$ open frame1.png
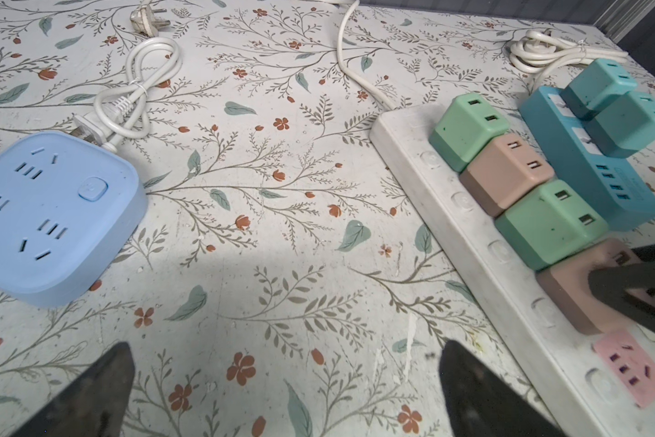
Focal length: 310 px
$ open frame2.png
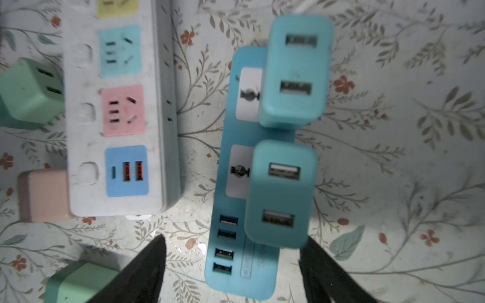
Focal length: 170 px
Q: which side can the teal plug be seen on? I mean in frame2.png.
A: Left
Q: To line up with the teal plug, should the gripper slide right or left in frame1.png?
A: Right
